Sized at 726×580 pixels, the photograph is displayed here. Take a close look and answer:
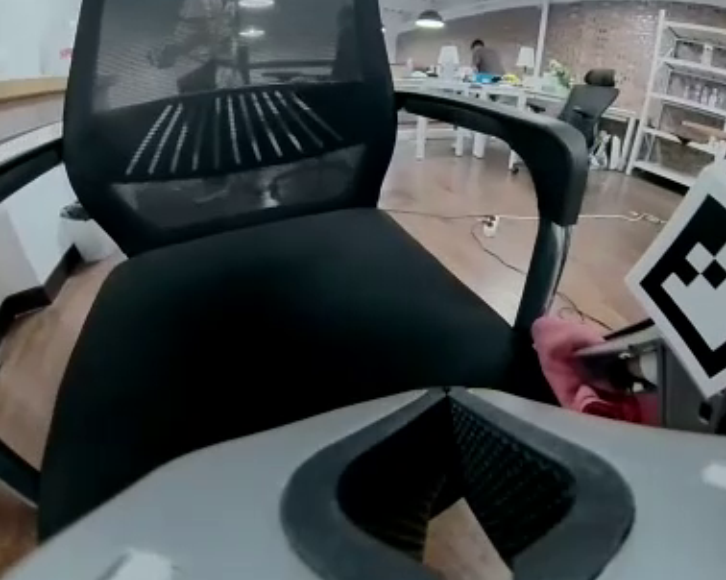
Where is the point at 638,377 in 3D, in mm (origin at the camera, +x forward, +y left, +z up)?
(115, -149, -56)

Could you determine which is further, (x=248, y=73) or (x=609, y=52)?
(x=609, y=52)

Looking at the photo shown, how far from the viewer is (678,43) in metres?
1.335

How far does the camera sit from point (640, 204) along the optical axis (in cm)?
160.3

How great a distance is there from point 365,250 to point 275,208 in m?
0.189

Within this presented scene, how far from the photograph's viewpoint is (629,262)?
1.049m

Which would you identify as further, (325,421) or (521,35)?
(521,35)

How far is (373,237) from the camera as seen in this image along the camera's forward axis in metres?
0.448

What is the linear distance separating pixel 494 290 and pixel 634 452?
104.4 centimetres

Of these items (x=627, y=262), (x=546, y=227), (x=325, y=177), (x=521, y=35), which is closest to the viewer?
(x=546, y=227)

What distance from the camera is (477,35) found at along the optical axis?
12.667ft

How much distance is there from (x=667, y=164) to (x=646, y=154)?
31.3 centimetres

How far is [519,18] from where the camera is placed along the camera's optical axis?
124.34 inches

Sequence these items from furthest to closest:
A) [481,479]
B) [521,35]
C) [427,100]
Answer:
[521,35]
[427,100]
[481,479]

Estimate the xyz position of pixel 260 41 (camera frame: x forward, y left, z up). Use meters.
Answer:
(0.337, 0.171, 0.347)

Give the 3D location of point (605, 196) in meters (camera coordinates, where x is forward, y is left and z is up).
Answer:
(1.745, -1.956, 0.735)

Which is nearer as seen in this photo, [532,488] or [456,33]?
[532,488]

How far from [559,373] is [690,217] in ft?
0.565

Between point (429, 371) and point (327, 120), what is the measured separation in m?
0.374

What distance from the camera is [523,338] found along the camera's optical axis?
0.888 ft

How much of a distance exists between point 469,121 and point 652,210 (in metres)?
2.540

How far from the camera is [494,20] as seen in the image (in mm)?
3547

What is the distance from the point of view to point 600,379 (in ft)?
0.500
